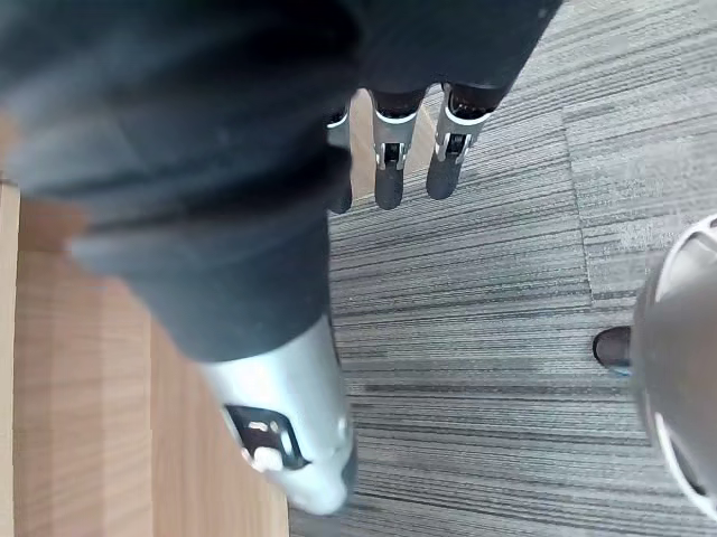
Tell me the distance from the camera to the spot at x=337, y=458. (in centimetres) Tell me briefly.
Around 7.3 centimetres.
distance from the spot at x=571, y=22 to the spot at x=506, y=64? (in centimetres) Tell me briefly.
I get 65.8 centimetres.
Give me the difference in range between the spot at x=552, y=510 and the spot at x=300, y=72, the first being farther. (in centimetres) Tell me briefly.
Just about 45.1 centimetres.
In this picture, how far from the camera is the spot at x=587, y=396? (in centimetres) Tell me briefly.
The camera is 48.7 centimetres from the spot at x=587, y=396.
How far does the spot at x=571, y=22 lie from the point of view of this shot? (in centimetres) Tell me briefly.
I'd say 53.7 centimetres.
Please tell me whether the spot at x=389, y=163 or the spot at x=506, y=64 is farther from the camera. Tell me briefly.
The spot at x=389, y=163 is more distant.
